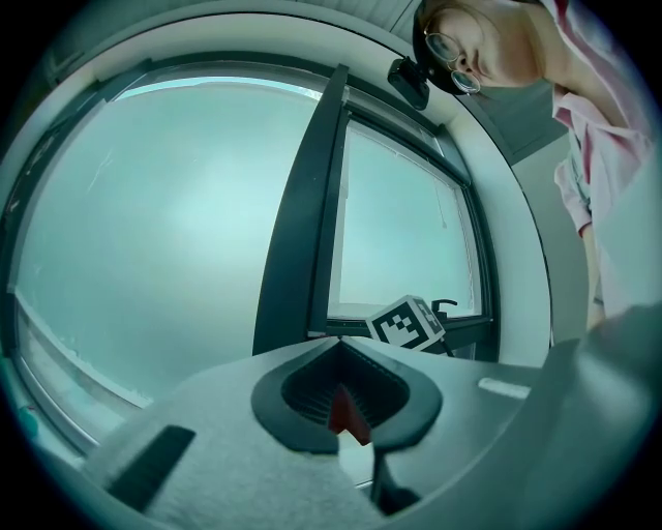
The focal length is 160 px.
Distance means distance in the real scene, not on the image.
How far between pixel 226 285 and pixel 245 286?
0.042 metres

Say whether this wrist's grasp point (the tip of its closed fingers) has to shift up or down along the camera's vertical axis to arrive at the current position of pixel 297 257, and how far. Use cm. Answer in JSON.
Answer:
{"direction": "up", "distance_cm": 6.2}

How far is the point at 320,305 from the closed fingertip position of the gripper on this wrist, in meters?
0.174

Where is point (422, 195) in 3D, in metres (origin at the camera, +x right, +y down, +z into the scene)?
(0.402, -0.306, 0.625)

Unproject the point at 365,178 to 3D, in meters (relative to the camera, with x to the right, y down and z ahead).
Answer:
(0.113, -0.300, 0.515)

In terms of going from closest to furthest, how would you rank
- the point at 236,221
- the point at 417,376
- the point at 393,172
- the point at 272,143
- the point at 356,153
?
1. the point at 417,376
2. the point at 236,221
3. the point at 272,143
4. the point at 356,153
5. the point at 393,172

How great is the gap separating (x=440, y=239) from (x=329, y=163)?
1.811 feet

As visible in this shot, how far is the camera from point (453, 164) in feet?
2.713

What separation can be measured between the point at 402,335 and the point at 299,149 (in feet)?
1.330

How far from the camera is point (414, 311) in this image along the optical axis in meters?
0.173

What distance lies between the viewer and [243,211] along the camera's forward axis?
0.329 meters

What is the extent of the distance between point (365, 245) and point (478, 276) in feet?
2.164

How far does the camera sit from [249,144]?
0.367 meters

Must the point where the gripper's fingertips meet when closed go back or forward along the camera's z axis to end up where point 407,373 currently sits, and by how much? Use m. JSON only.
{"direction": "back", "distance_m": 0.049}

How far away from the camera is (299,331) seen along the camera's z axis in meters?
0.230

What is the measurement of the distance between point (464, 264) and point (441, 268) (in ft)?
0.788

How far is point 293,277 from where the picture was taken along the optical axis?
246 mm

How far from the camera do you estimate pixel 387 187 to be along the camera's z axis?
0.545 m

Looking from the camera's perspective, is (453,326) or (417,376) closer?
(417,376)

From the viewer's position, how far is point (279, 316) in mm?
225

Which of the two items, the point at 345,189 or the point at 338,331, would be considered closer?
the point at 338,331

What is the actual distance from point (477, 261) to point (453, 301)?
1.204 ft

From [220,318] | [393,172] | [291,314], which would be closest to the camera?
[291,314]

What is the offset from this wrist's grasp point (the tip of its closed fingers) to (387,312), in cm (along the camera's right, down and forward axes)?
(5.9, 0.9, 7.6)

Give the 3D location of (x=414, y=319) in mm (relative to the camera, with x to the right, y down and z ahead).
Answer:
(95, 68, 167)

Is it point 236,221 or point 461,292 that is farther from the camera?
point 461,292

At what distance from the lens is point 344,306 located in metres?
0.387
